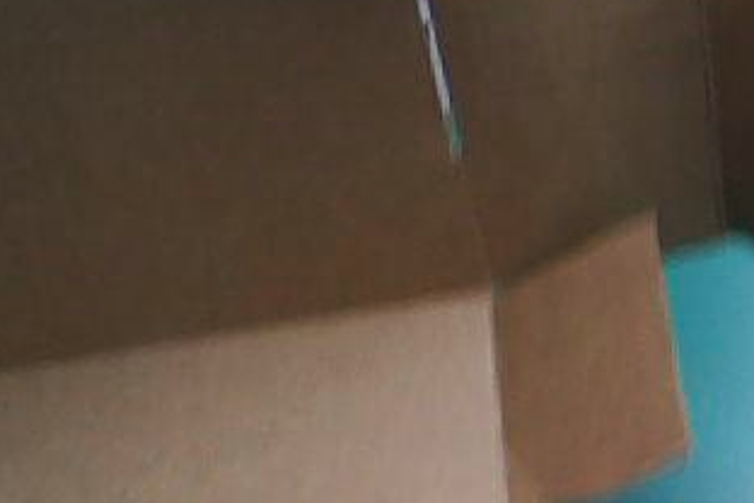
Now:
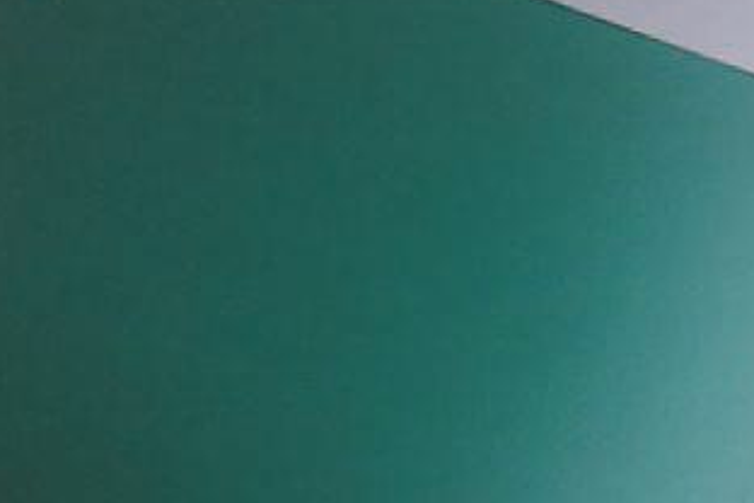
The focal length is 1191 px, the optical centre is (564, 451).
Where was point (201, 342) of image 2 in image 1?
hidden
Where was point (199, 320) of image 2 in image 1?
hidden
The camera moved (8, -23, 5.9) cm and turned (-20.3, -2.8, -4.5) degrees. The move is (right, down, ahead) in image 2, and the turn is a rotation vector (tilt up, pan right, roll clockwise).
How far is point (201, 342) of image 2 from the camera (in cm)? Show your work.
In image 1: hidden, so can't triangulate
Estimated depth: about 52.3 cm
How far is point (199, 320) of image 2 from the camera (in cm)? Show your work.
In image 1: hidden, so can't triangulate
Estimated depth: about 52.8 cm
